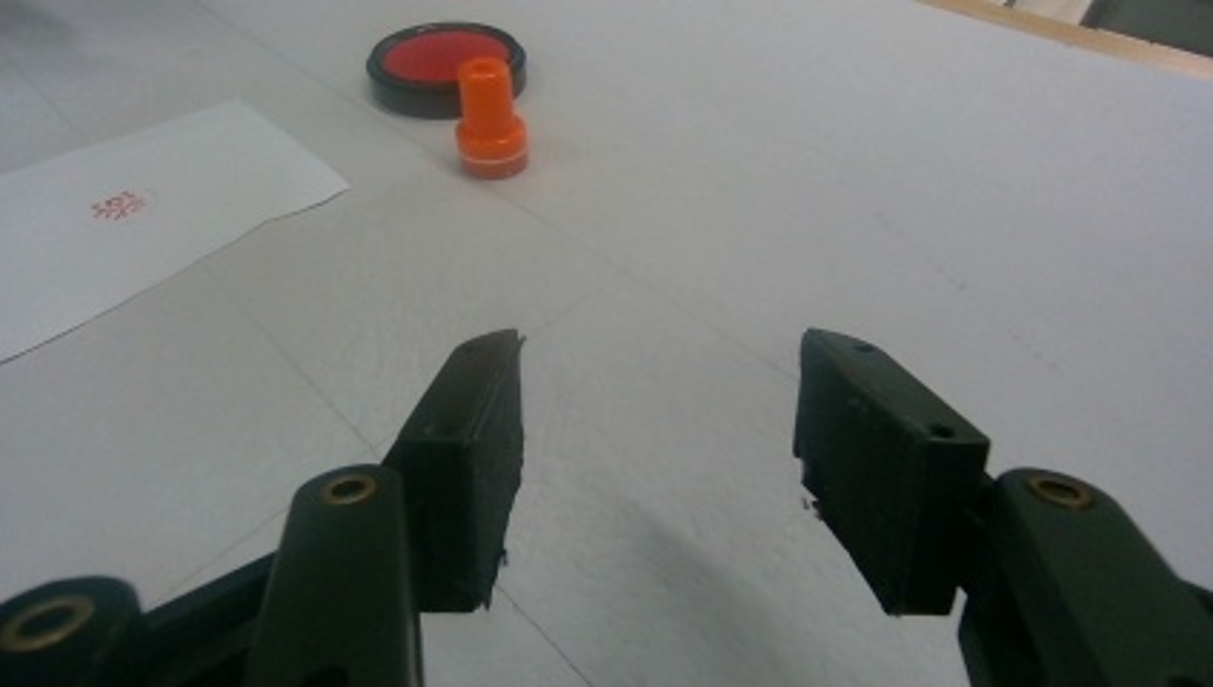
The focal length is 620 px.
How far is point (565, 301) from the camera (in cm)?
19.0
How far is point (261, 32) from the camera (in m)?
0.32
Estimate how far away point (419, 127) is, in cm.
25.8
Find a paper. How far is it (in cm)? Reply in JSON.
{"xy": [155, 216], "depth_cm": 21.5}
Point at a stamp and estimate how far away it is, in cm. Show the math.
Pixel: (490, 118)
Opposite edges: (480, 57), (497, 179)
Span in pixels = √((497 − 480)² + (179 − 57)²) = 123 px
Real span ≈ 4.2 cm
Depth = focal length × real span / span in pixels = 620 × 4.2 / 123 = 21.2 cm
